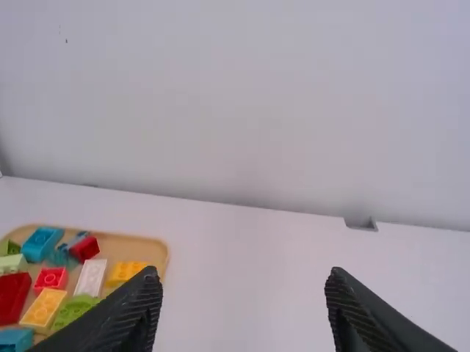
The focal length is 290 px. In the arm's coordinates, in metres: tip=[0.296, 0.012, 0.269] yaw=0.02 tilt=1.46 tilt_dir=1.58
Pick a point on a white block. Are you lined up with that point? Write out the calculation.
White block: pixel (90, 278)
Spot straight below the gripper: below the image
Offset right in the image ~ -0.192 m
Offset up in the image ~ 0.208 m
Image right, in the arm's axes = (cos(yaw), sin(yaw)) = (cos(0.02), sin(0.02)) = (1.000, 0.020)
Image up, in the arm's axes = (-sin(yaw), cos(yaw)) = (-0.020, 1.000)
Move = offset right * image right + offset up * image up = -0.192 * (1.000, 0.020) + 0.208 * (-0.020, 1.000) = (-0.196, 0.204) m
Target = tip + move = (0.296, 0.012) + (-0.196, 0.204) = (0.100, 0.216) m
Length of the move = sqrt((-0.196)**2 + 0.204**2) = 0.283 m
Lined up (within 0.02 m)? 0.283 >= 0.02, so no
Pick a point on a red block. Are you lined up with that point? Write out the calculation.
Red block: pixel (50, 278)
Spot straight below the gripper: below the image
Offset right in the image ~ -0.243 m
Offset up in the image ~ 0.200 m
Image right, in the arm's axes = (cos(yaw), sin(yaw)) = (cos(0.02), sin(0.02)) = (1.000, 0.020)
Image up, in the arm's axes = (-sin(yaw), cos(yaw)) = (-0.020, 1.000)
Move = offset right * image right + offset up * image up = -0.243 * (1.000, 0.020) + 0.200 * (-0.020, 1.000) = (-0.247, 0.195) m
Target = tip + move = (0.296, 0.012) + (-0.247, 0.195) = (0.049, 0.207) m
Length of the move = sqrt((-0.247)**2 + 0.195**2) = 0.315 m
Lined up (within 0.02 m)? 0.315 >= 0.02, so no
